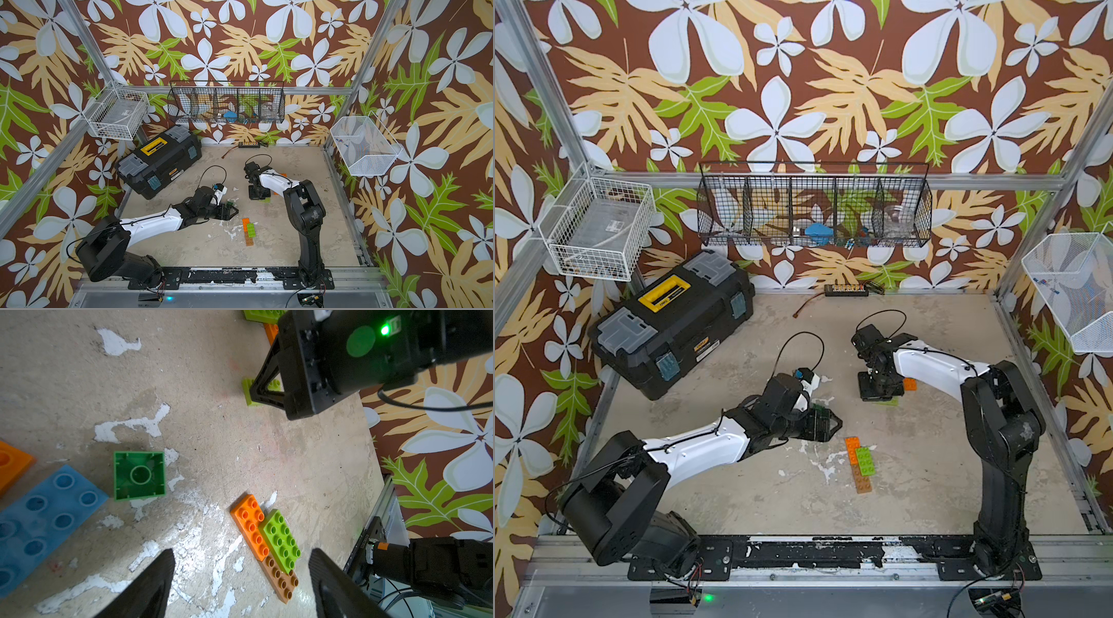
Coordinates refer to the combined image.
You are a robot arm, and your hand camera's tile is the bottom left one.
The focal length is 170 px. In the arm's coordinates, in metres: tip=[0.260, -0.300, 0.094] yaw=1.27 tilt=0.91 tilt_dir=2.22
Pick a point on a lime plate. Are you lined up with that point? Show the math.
Lime plate: pixel (280, 539)
Spot straight below the gripper: (191, 537)
Gap right in the image ~ 0.097 m
Gap up in the image ~ -0.010 m
Image right, in the arm's axes = (cos(yaw), sin(yaw)) = (cos(1.27), sin(1.27)) = (0.296, 0.955)
Image up, in the arm's axes = (-sin(yaw), cos(yaw)) = (-0.955, 0.296)
Move = gap right * image right + gap up * image up = 0.097 * (0.296, 0.955) + (-0.010) * (-0.955, 0.296) = (0.038, 0.090) m
Goal = tip + move = (0.260, -0.300) + (0.038, 0.090) = (0.298, -0.210) m
Length of the move = sqrt(0.038**2 + 0.090**2) = 0.098 m
Lined up (within 0.02 m)? 0.098 >= 0.02, so no
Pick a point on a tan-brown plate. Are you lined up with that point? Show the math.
Tan-brown plate: pixel (283, 581)
Spot straight below the gripper: (191, 537)
Gap right in the image ~ 0.110 m
Gap up in the image ~ -0.056 m
Image right, in the arm's axes = (cos(yaw), sin(yaw)) = (cos(1.27), sin(1.27)) = (0.296, 0.955)
Image up, in the arm's axes = (-sin(yaw), cos(yaw)) = (-0.955, 0.296)
Move = gap right * image right + gap up * image up = 0.110 * (0.296, 0.955) + (-0.056) * (-0.955, 0.296) = (0.086, 0.088) m
Goal = tip + move = (0.260, -0.300) + (0.086, 0.088) = (0.346, -0.212) m
Length of the move = sqrt(0.086**2 + 0.088**2) = 0.123 m
Lined up (within 0.02 m)? 0.123 >= 0.02, so no
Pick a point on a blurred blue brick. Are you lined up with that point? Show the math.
Blurred blue brick: pixel (40, 518)
Spot straight below the gripper: (191, 537)
Gap right in the image ~ -0.095 m
Gap up in the image ~ 0.021 m
Image right, in the arm's axes = (cos(yaw), sin(yaw)) = (cos(1.27), sin(1.27)) = (0.296, 0.955)
Image up, in the arm's axes = (-sin(yaw), cos(yaw)) = (-0.955, 0.296)
Move = gap right * image right + gap up * image up = -0.095 * (0.296, 0.955) + 0.021 * (-0.955, 0.296) = (-0.048, -0.085) m
Goal = tip + move = (0.260, -0.300) + (-0.048, -0.085) = (0.212, -0.385) m
Length of the move = sqrt((-0.048)**2 + (-0.085)**2) = 0.098 m
Lined up (within 0.02 m)? 0.098 >= 0.02, so no
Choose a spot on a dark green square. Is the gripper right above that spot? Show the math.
Dark green square: pixel (139, 475)
Spot straight below the gripper: (191, 537)
Gap right in the image ~ -0.049 m
Gap up in the image ~ 0.048 m
Image right, in the arm's axes = (cos(yaw), sin(yaw)) = (cos(1.27), sin(1.27)) = (0.296, 0.955)
Image up, in the arm's axes = (-sin(yaw), cos(yaw)) = (-0.955, 0.296)
Move = gap right * image right + gap up * image up = -0.049 * (0.296, 0.955) + 0.048 * (-0.955, 0.296) = (-0.060, -0.033) m
Goal = tip + move = (0.260, -0.300) + (-0.060, -0.033) = (0.200, -0.333) m
Length of the move = sqrt((-0.060)**2 + (-0.033)**2) = 0.068 m
Lined up (within 0.02 m)? 0.068 >= 0.02, so no
